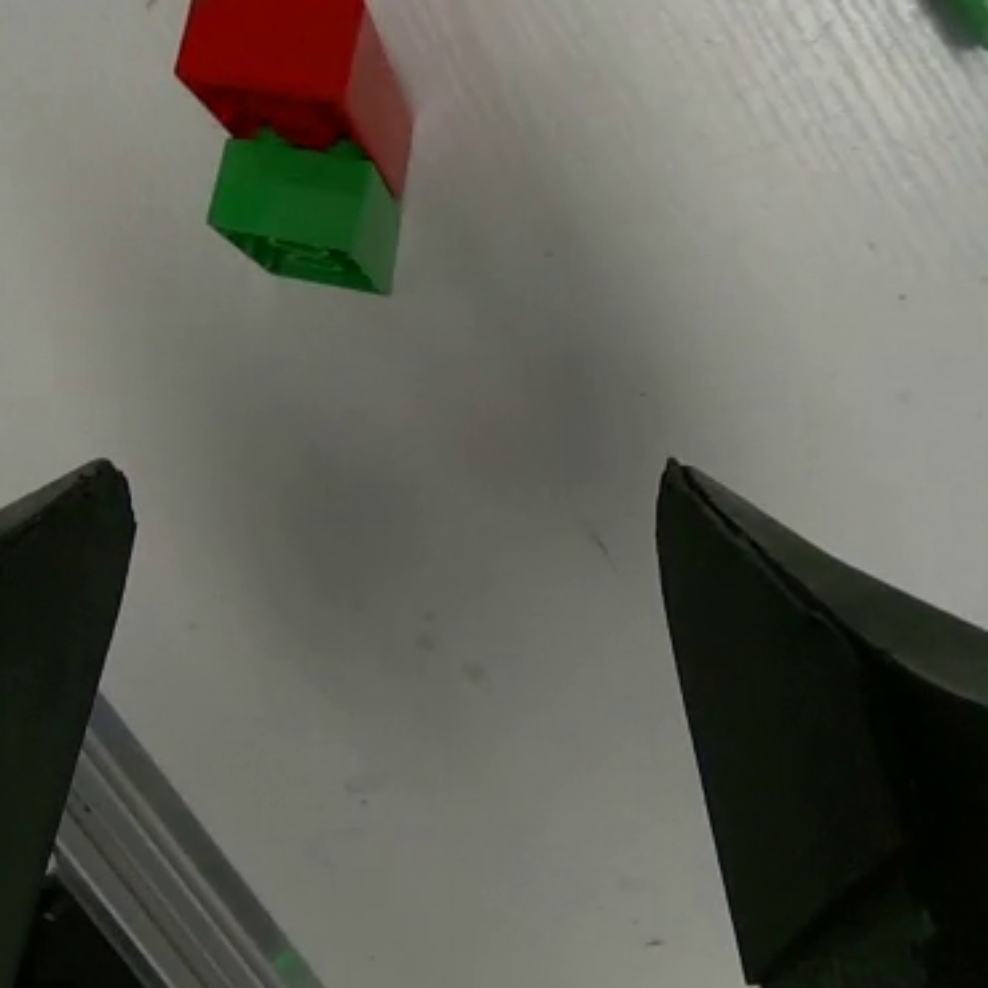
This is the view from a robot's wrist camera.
Is the studded red block near <290, 60> within 1.6 centimeters of where the gripper's forward line would pass? No.
Is the green brick near <309, 212> within 4 centimeters of the gripper's fingertips in a straight line? No.
Would the fingertips move past the studded red block near <290, 60> with the gripper advancing 4 centimeters? No.
